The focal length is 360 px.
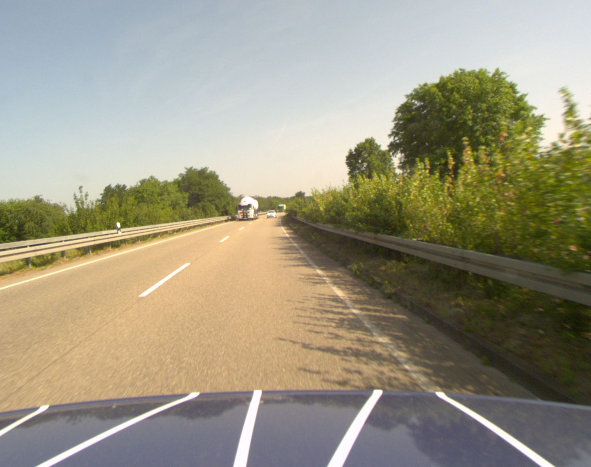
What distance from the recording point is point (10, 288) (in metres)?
7.93

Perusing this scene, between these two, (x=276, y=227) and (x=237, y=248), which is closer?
(x=237, y=248)

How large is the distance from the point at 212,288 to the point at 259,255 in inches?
210

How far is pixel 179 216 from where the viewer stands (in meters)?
38.1

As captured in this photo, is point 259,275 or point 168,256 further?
point 168,256

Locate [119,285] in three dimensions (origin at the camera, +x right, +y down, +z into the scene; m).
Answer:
(-4.41, 1.25, 8.08)

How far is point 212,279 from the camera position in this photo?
8655mm

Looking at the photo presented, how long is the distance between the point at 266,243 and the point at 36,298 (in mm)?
11291

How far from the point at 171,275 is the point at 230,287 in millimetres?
2431

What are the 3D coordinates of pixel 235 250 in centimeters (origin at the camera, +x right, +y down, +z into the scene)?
(-290, 71, 1474)

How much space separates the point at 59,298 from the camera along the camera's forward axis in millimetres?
6868

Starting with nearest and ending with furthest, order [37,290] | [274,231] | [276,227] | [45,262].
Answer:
[37,290] → [45,262] → [274,231] → [276,227]

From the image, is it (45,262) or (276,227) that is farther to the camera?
(276,227)

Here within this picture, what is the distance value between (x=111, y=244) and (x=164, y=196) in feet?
160

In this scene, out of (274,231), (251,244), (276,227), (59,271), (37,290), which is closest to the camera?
(37,290)

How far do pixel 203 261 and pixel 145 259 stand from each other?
2.60 meters

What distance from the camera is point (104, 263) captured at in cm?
1183

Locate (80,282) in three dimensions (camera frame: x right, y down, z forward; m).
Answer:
(-5.72, 1.27, 8.53)

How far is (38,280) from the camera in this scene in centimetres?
895

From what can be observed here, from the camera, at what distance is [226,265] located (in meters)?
10.9

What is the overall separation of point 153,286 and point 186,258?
490 cm

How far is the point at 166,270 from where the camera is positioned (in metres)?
10.1

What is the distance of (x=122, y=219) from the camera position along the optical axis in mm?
21264
